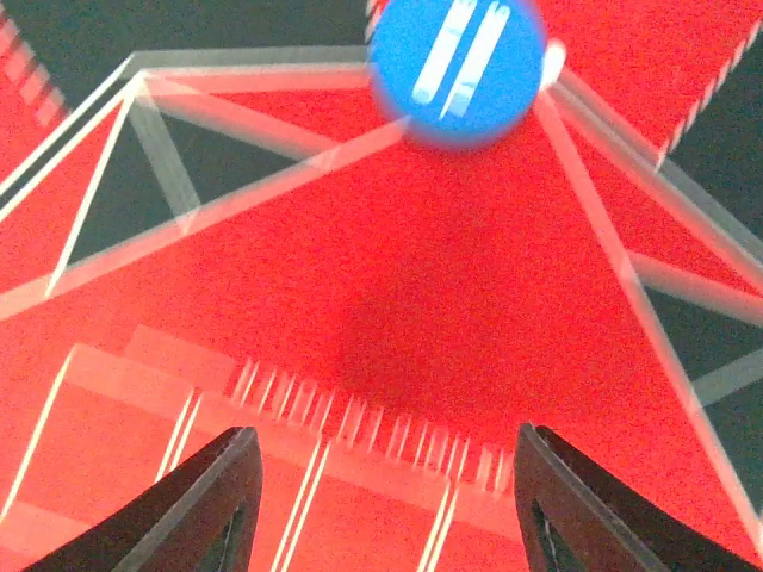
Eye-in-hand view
What vertical offset, in the gripper frame, lies between the blue button at (457, 64) and the gripper's approach axis (cm)? No need to be exact. Say it as you would aloud.
Up: seven centimetres.
How much left-right adjustment before the fingers are lined up with the blue button at (457, 64) (cm)? No need to be exact. Say it as you would aloud.
Right: two centimetres.
Approach-axis distance from fingertips to the blue button at (457, 64), please. Answer in cm. No need to be exact. Say it as you would aloud.
Seven centimetres.
